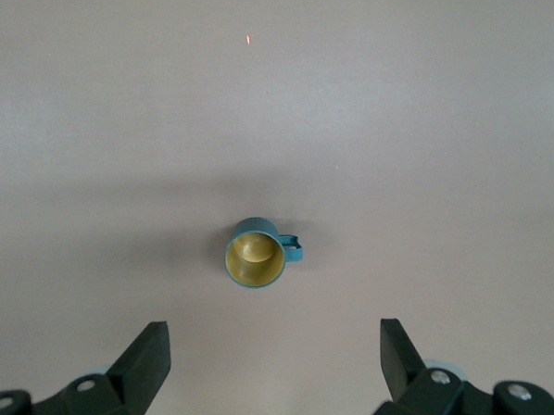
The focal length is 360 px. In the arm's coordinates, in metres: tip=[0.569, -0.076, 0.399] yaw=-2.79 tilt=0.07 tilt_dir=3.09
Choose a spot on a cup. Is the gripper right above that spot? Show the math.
Cup: pixel (258, 254)
Going straight down, the gripper lands at: (272, 197)
Error right in the image: about -0.025 m
Error up in the image: about -0.089 m
Image right, in the arm's axes = (cos(yaw), sin(yaw)) = (cos(-2.79), sin(-2.79)) = (-0.939, -0.344)
Image up, in the arm's axes = (-sin(yaw), cos(yaw)) = (0.344, -0.939)
Move = error right * image right + error up * image up = -0.025 * (-0.939, -0.344) + (-0.089) * (0.344, -0.939) = (-0.007, 0.092) m
New position = tip + move = (0.569, -0.076) + (-0.007, 0.092) = (0.562, 0.016) m
Length of the move = sqrt((-0.007)^2 + 0.092^2) = 0.092 m
Lined up (within 0.02 m)? 0.092 >= 0.02, so no
